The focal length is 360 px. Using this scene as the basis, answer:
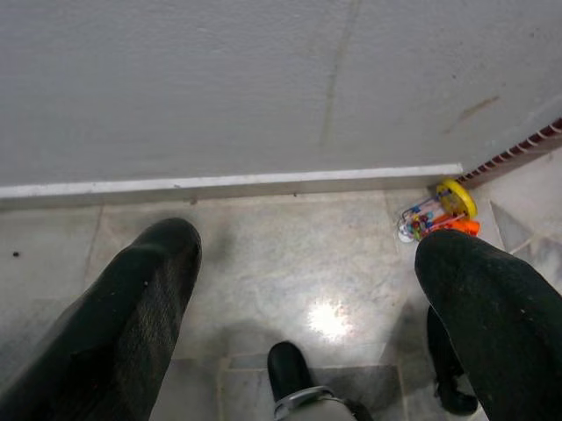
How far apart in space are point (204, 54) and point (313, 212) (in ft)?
1.439

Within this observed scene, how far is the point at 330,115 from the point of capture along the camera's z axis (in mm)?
428

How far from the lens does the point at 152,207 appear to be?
69.9 centimetres

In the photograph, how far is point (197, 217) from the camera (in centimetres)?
69.6

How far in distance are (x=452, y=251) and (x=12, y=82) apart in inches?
15.70

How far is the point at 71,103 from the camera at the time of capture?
1.207 ft

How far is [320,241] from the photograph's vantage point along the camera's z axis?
694mm

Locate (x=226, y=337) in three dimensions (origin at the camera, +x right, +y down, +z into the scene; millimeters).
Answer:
(-108, 233, 652)

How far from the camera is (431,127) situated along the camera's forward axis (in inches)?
18.83

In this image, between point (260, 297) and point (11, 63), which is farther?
point (260, 297)

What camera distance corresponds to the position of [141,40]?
0.287 meters

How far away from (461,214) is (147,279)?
697 millimetres

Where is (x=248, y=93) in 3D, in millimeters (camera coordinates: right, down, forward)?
(-39, -120, 371)

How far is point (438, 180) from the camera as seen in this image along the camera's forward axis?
675 mm

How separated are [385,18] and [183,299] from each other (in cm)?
27.8

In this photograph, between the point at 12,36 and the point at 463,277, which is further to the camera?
the point at 12,36

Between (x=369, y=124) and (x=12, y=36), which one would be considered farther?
(x=369, y=124)

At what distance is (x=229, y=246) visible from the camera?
2.254ft

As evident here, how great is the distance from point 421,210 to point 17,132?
25.80 inches

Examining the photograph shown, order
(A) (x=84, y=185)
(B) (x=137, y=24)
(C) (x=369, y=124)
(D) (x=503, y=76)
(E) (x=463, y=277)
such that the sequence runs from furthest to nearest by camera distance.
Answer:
(A) (x=84, y=185) → (C) (x=369, y=124) → (D) (x=503, y=76) → (B) (x=137, y=24) → (E) (x=463, y=277)

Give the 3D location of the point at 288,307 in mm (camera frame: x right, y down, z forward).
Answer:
(5, 182, 666)

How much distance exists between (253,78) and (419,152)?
326 mm

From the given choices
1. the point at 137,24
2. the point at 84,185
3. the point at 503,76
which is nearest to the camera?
the point at 137,24
